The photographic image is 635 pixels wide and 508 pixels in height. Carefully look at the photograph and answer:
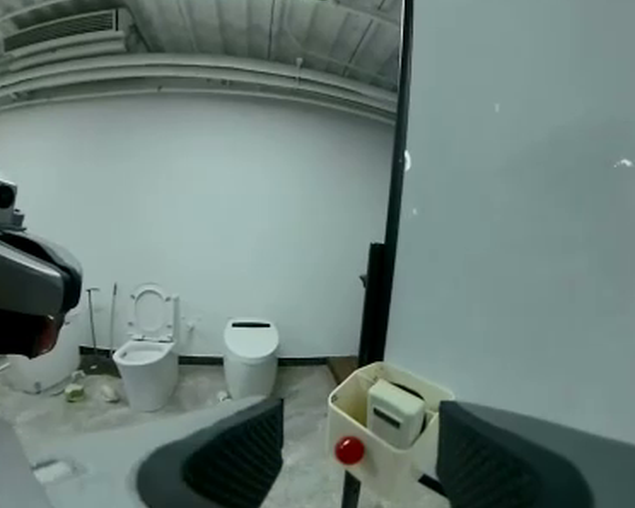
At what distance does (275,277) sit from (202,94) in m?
1.864

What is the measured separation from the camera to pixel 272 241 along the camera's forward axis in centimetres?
233.7

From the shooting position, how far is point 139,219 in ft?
6.908

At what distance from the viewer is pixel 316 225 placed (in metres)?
2.420

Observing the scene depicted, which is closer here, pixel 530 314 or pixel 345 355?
pixel 530 314

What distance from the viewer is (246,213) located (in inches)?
90.28

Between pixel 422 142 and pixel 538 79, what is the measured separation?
0.158m

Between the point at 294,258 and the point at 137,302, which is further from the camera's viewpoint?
the point at 294,258

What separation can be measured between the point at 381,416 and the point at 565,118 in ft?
1.143

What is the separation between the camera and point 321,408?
5.575 ft

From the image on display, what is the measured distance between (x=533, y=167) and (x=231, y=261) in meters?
2.293

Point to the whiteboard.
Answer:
(630, 230)

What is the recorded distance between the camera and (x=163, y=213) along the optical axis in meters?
2.150

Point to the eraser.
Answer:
(396, 411)

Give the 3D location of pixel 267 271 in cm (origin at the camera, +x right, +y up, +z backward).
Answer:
(-45.6, -15.9, -232.7)

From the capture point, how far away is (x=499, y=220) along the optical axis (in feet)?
0.734

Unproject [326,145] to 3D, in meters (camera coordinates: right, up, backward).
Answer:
(0.073, 1.060, -2.441)

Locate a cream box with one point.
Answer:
(386, 474)

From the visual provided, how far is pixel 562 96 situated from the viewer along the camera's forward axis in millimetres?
168

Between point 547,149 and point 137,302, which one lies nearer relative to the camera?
point 547,149

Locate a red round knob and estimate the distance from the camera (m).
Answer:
(347, 449), 0.221 m
